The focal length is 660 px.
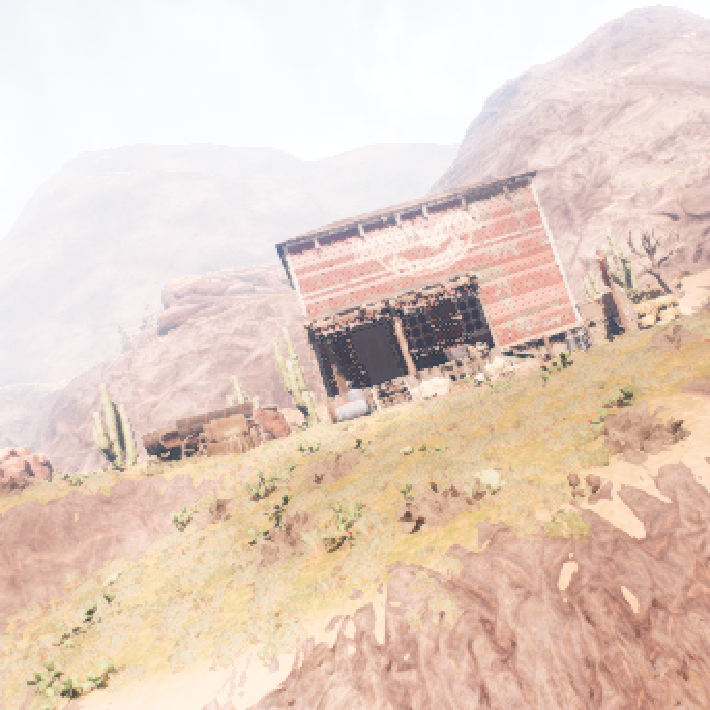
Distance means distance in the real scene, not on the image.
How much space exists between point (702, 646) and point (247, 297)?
6377 centimetres

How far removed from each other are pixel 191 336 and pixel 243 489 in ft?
149

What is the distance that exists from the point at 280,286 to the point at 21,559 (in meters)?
57.8

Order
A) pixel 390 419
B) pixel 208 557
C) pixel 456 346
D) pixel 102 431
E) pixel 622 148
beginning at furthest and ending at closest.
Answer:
1. pixel 622 148
2. pixel 102 431
3. pixel 456 346
4. pixel 390 419
5. pixel 208 557

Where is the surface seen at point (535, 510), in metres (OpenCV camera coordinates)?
(2.74, 2.33, 9.91)

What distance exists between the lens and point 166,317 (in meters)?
65.6

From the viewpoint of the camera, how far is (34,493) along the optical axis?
18183mm

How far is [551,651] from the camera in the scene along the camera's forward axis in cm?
795

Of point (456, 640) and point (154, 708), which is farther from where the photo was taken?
point (154, 708)

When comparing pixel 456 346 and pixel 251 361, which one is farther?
pixel 251 361

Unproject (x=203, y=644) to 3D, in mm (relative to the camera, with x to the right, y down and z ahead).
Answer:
(-2297, 4463, 10586)

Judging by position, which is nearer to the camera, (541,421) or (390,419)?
(541,421)

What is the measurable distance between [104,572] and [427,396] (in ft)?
35.4

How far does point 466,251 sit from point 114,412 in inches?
663

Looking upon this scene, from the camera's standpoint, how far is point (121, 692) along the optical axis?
10.3 meters

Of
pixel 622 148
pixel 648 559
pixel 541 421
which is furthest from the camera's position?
pixel 622 148

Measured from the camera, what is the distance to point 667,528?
8.63 metres

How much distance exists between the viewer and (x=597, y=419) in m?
12.0

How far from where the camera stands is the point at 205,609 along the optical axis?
11.5 meters

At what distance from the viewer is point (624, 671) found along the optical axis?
24.8 ft

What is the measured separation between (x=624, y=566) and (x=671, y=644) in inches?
42.7

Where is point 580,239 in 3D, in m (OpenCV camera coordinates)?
(15.20, -7.80, 43.21)

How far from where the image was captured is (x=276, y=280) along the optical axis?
7259cm
